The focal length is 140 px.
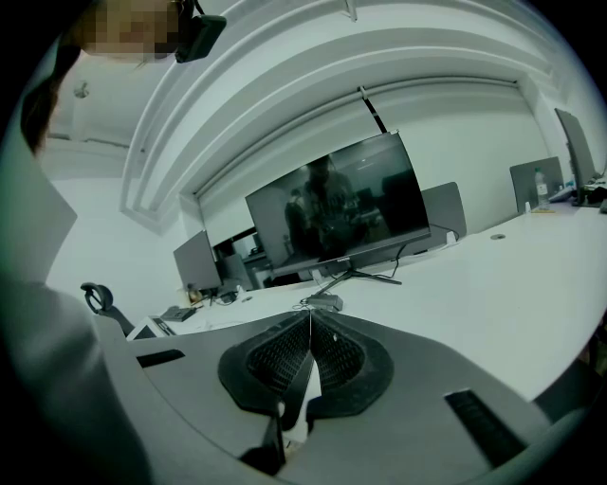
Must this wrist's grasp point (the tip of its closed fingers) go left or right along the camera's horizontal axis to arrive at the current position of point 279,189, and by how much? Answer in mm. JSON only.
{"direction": "left", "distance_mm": 105}

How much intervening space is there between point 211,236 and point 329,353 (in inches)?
59.81

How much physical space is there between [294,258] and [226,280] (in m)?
0.645

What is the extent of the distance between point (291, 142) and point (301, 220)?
2.305 feet

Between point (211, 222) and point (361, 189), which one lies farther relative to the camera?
point (211, 222)

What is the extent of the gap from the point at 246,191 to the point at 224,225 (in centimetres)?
38.8

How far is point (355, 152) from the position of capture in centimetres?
39.2

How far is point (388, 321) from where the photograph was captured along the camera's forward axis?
10.38 inches

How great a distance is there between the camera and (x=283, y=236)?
0.530 m

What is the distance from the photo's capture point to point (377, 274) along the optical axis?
49.4 cm

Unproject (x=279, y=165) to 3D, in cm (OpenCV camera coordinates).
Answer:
(-21.3, -53.1, 90.5)

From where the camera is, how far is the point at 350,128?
722 millimetres

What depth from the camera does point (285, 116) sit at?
0.738 metres

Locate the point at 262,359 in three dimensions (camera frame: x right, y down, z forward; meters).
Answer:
(-0.025, 0.060, 0.059)

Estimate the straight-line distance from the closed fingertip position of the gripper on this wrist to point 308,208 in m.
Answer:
0.405

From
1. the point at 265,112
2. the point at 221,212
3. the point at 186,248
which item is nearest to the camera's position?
the point at 265,112

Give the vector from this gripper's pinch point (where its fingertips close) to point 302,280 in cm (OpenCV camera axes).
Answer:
(-3.4, 14.5, 59.9)

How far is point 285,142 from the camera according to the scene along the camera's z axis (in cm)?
86.1

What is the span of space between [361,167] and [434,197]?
0.330 m

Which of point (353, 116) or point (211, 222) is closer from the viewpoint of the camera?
point (353, 116)

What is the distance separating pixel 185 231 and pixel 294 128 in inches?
50.32

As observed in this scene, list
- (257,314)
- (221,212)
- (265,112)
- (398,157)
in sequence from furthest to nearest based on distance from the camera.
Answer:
1. (221,212)
2. (265,112)
3. (257,314)
4. (398,157)

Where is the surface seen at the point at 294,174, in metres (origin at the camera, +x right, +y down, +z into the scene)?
(-0.054, -0.234, 0.467)

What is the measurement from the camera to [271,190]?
0.505m

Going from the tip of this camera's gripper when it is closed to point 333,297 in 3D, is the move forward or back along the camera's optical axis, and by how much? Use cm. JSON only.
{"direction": "forward", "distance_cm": 25.5}

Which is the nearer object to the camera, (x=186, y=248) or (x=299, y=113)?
(x=299, y=113)

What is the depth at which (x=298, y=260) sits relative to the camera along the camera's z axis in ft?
1.750
